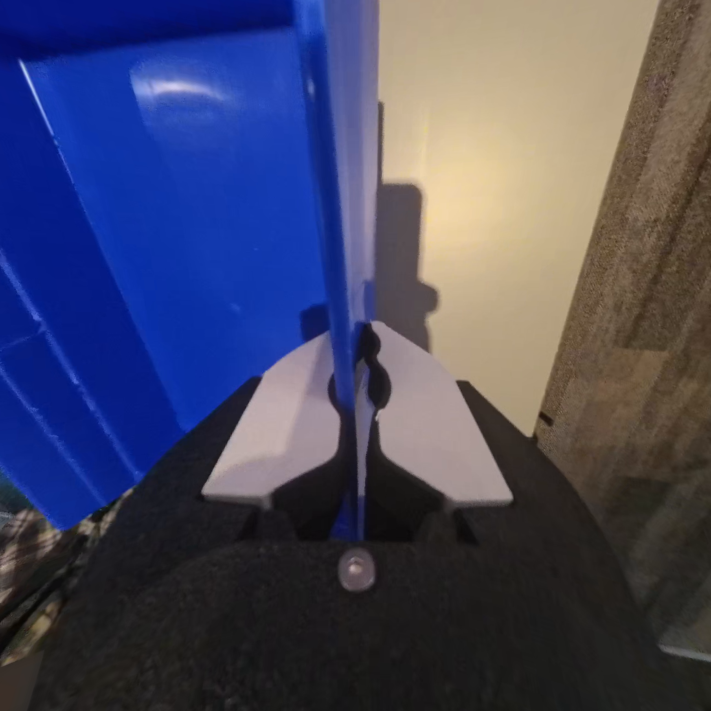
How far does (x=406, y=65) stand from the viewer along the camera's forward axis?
216mm

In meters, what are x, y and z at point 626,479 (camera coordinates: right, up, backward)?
(0.994, -0.453, -1.163)

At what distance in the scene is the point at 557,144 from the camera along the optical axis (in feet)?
0.716

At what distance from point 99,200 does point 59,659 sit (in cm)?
22.3

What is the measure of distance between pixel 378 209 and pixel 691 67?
100.8 cm

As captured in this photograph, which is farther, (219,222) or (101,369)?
(101,369)

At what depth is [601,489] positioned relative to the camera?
120.0 cm

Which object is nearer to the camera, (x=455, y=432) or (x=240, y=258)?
(x=455, y=432)

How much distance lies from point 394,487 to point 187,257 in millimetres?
187

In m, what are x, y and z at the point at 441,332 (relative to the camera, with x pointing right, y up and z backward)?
(0.079, 0.022, -0.291)

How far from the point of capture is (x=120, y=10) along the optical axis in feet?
0.418

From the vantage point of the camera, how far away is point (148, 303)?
216mm

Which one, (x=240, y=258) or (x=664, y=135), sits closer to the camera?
(x=240, y=258)

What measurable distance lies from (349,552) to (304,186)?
0.155 m

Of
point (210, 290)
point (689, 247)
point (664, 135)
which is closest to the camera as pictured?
point (210, 290)

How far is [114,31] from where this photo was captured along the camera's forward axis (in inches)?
5.43

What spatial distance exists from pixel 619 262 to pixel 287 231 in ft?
3.512

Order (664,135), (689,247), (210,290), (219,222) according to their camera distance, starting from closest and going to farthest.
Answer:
(219,222), (210,290), (664,135), (689,247)

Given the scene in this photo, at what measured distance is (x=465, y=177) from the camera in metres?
0.237

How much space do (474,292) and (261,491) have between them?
25.3 cm

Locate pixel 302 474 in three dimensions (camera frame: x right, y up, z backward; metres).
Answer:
(-0.011, -0.025, -0.067)

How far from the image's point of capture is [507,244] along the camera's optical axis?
9.86 inches

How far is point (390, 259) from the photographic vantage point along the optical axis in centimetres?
27.1
